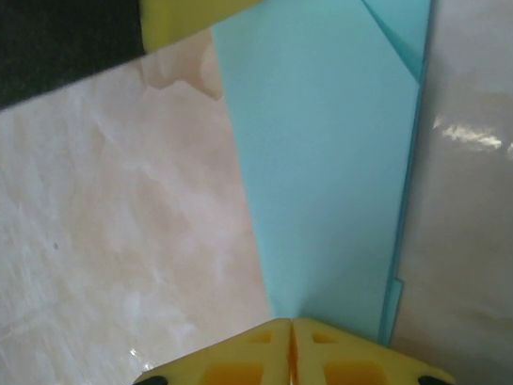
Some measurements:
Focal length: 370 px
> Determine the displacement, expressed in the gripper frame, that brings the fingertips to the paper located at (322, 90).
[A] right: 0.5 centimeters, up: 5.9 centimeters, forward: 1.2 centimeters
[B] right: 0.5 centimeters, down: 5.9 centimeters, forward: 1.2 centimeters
A
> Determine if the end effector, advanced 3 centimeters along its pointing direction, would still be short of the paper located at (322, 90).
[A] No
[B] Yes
A
